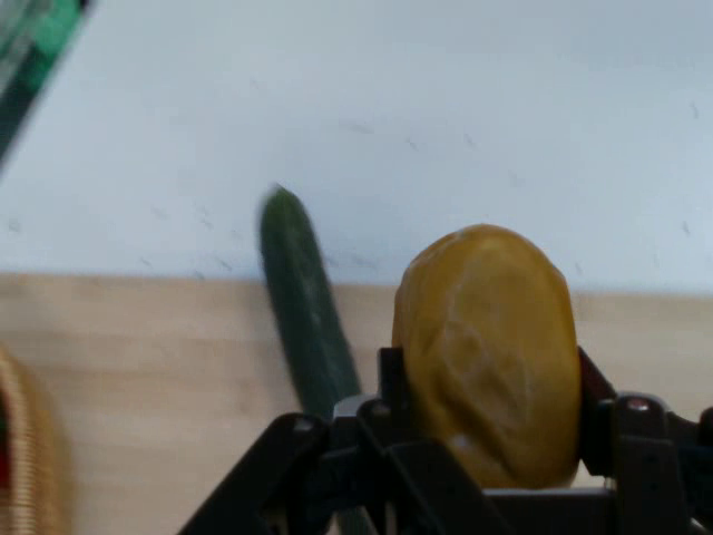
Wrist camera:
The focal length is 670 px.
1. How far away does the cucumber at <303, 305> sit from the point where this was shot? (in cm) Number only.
41.3
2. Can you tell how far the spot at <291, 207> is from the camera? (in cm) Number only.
43.6
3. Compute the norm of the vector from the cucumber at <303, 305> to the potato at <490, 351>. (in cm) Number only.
26.9
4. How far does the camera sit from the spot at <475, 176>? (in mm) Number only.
488
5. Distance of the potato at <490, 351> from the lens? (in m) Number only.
0.151
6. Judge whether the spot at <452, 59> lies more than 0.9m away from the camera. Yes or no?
No.
